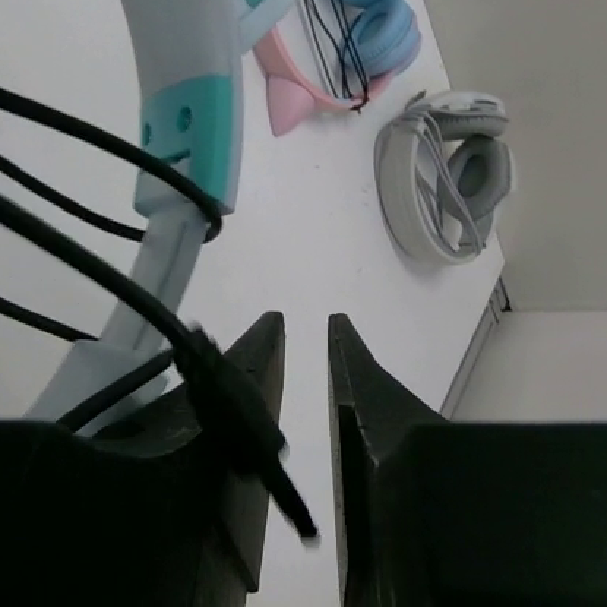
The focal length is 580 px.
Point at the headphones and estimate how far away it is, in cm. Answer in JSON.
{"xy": [477, 176], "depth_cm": 71.4}
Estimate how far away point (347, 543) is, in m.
0.06
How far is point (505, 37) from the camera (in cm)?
73.5
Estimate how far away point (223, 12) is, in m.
0.10
